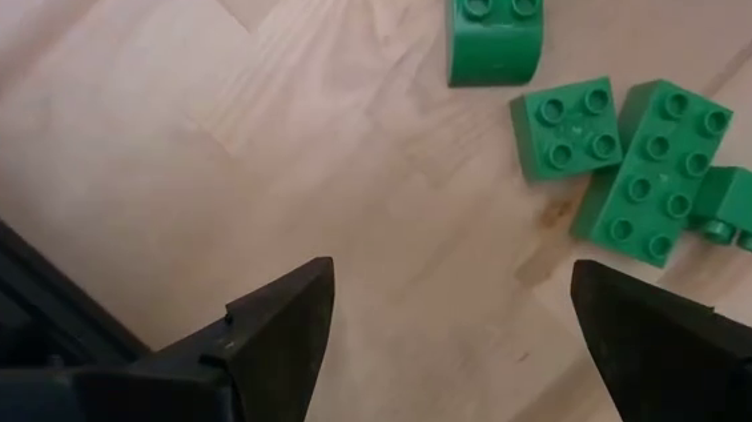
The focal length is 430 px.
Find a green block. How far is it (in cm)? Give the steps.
Pixel: (674, 124)
Edges: (618, 250), (686, 91)
Size in pixels = √((686 - 618)² + (250 - 91)²) = 173 px
Physical size ≈ 6.2 cm
Depth = focal length · physical size / size in pixels = 430 · 6.2 / 173 = 15.4 cm
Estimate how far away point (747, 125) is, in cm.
17.6
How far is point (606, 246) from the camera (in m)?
0.161
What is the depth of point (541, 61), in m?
0.169
